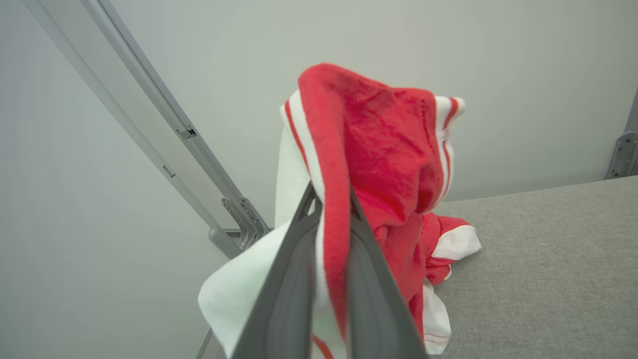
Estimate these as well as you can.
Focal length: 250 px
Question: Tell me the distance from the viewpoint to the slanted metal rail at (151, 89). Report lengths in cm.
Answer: 58.5 cm

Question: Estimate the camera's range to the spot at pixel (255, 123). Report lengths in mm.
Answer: 611 mm

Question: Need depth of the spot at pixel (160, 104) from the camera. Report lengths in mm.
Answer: 604 mm

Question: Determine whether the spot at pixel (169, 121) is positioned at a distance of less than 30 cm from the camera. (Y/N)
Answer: N

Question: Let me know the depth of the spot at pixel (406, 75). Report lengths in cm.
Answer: 47.0 cm

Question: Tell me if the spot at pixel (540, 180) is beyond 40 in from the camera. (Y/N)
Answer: N

